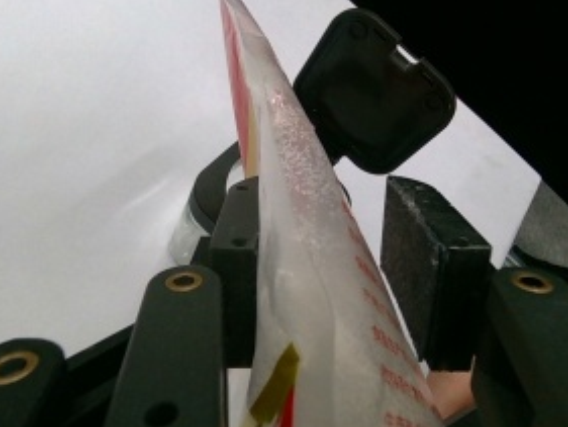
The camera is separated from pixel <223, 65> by 0.36 m.
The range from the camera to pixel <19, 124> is 0.28 m.
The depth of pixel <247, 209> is 0.09 m.
